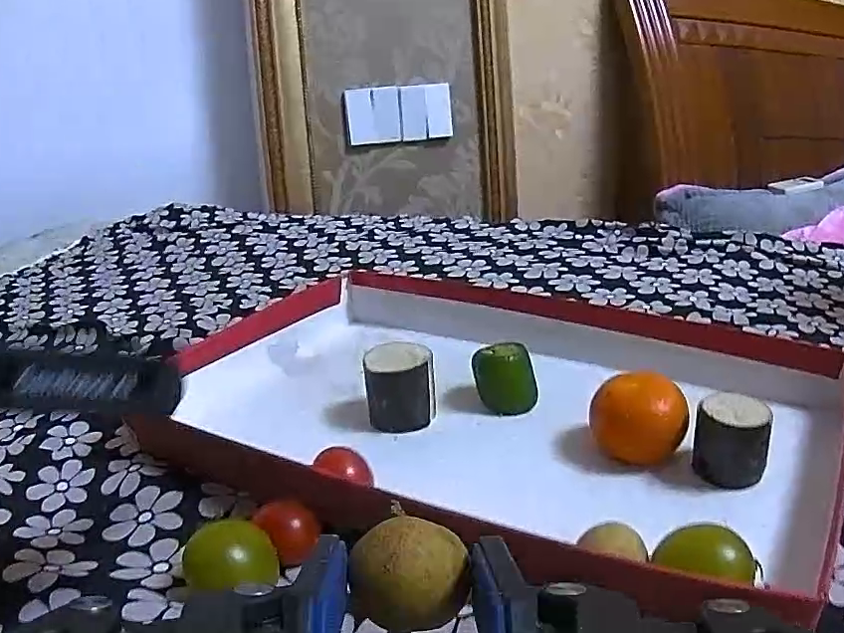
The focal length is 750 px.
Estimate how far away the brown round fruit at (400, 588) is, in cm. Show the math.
Physical size ≈ 2.2 cm
Edges: (383, 626), (431, 521)
Size in pixels = √((431 − 383)² + (626 − 521)²) = 115 px
Depth = focal length × physical size ÷ size in pixels = 750 × 2.2 ÷ 115 = 14.3 cm
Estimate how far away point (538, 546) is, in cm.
22.8
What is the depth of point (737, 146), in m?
1.242
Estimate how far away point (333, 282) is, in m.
0.468
